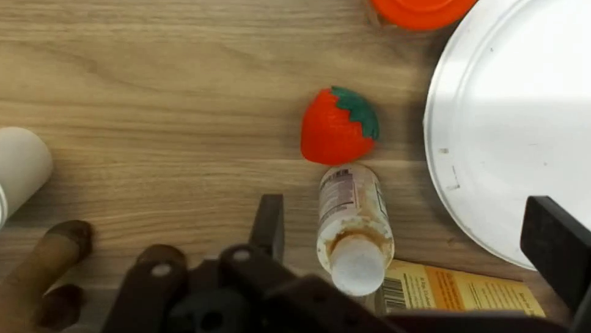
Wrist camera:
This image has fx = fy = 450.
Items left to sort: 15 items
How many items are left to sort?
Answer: There are 15 items left to sort.
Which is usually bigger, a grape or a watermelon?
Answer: A watermelon is usually much bigger than a grape.
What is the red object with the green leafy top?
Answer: A toy strawberry
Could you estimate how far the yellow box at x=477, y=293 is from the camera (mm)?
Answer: I'd say 302 millimeters.
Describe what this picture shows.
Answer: A wooden table seen from above holds a toy strawberry, a small bottle, a yellow package and a round white plate-like item, with dark gripper parts along the bottom edge.
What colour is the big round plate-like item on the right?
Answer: It is white.
